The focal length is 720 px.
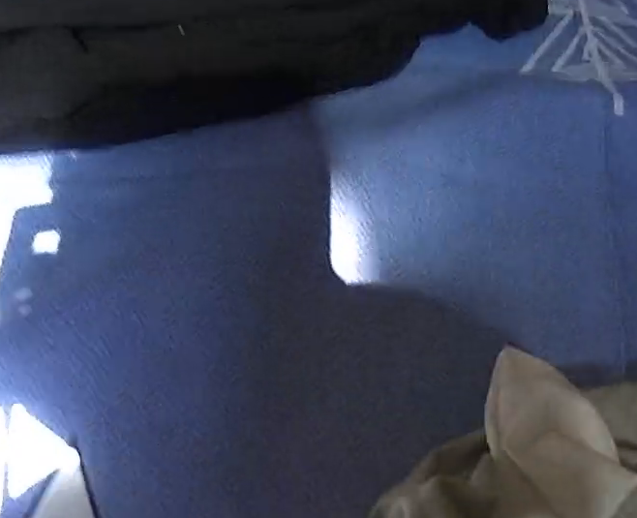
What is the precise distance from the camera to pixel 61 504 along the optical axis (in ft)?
0.545

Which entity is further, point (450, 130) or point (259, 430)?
point (450, 130)

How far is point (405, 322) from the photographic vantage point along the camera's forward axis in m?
0.202

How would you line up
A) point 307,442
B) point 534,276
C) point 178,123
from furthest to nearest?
1. point 178,123
2. point 534,276
3. point 307,442

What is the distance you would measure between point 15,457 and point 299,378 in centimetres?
8.0

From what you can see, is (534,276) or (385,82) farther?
(385,82)

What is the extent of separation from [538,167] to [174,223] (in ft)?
0.409

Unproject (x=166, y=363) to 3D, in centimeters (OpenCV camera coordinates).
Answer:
(-4.2, 2.7, 19.3)

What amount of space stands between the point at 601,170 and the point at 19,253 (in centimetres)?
20.1

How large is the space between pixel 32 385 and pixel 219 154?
10.1 centimetres

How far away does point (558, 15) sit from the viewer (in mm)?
319

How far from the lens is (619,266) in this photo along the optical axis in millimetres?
218

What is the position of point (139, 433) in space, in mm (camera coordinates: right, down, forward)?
(-47, 43, 179)

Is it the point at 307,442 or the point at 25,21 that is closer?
the point at 307,442

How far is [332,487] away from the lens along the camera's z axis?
0.170 metres

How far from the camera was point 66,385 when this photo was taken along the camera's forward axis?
18.8 centimetres

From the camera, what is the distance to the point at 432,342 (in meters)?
0.197

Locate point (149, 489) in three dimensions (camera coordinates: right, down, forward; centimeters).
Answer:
(-4.3, 5.5, 16.9)

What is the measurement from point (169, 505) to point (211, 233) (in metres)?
0.088

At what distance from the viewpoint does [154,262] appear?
0.708ft

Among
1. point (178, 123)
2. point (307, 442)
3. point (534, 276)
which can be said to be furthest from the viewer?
point (178, 123)

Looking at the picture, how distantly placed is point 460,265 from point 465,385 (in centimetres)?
4.2

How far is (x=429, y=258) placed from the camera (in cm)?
21.7
